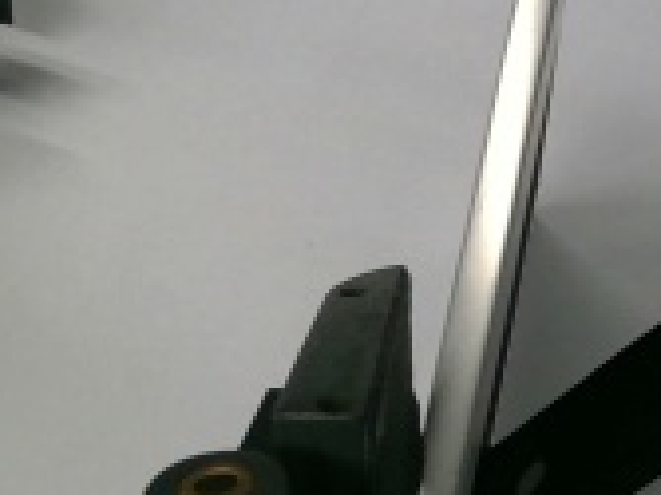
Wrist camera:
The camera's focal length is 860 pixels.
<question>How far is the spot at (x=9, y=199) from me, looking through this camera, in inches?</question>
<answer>The depth is 14.3 in.</answer>
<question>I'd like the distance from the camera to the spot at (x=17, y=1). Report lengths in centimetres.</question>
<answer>That's 39.7 cm.</answer>
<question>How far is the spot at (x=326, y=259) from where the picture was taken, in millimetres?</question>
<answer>It's roughly 300 mm from the lens.</answer>
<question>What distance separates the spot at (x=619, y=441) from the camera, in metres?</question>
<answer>Estimated at 0.239 m.</answer>
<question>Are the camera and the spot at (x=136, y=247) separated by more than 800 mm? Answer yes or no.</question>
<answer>No.</answer>
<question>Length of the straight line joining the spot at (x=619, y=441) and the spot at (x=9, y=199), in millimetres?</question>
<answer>253 mm or so.</answer>
